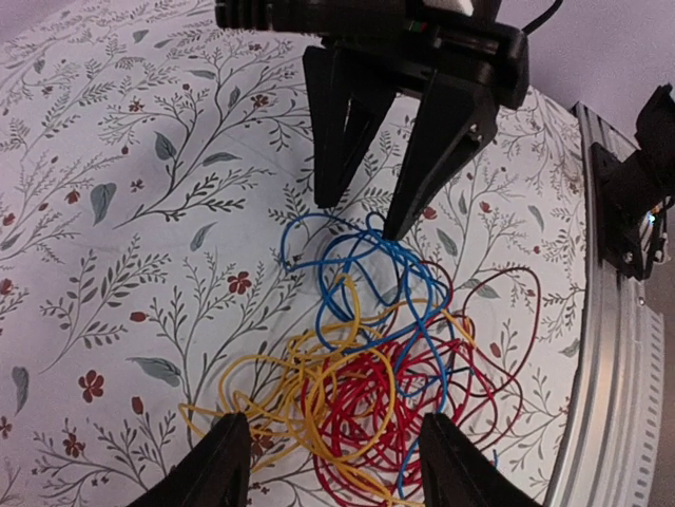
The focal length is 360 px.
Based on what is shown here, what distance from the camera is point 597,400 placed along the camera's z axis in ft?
0.686

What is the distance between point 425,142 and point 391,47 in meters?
0.041

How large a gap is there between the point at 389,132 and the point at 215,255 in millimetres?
178

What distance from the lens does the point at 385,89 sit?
0.180 meters

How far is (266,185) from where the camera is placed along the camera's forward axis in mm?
239

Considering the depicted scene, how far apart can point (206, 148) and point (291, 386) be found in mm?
174

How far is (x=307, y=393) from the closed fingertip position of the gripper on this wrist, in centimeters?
8.5

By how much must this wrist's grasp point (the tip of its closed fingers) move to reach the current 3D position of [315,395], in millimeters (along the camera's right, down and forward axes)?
(-10, 23, 80)

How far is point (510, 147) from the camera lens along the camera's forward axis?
327 mm

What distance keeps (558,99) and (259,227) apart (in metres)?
0.522

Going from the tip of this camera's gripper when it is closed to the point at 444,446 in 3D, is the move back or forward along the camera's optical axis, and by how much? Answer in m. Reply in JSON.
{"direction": "back", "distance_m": 0.021}

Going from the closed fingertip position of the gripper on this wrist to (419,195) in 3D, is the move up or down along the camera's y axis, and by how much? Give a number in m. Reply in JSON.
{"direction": "up", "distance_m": 0.074}

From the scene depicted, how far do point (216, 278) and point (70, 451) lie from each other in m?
0.133

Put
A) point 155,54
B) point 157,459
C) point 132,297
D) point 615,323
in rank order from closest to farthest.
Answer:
point 157,459, point 132,297, point 615,323, point 155,54

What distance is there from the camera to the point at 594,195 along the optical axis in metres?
0.327

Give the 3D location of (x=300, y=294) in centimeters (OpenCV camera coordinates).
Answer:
(-2.0, 2.6, 20.7)

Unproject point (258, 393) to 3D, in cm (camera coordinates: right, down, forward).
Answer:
(-3.9, 7.5, 17.5)

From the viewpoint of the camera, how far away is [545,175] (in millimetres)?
319

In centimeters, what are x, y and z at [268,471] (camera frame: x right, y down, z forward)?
(-3.3, 11.2, 15.5)

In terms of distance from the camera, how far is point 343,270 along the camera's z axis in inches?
8.58

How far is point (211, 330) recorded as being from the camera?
0.608 feet

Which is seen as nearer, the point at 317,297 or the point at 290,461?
the point at 290,461

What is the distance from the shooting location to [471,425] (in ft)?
0.614

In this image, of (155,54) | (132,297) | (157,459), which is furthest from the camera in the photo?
(155,54)

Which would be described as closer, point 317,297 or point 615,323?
point 317,297

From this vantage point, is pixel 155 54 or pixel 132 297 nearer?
pixel 132 297
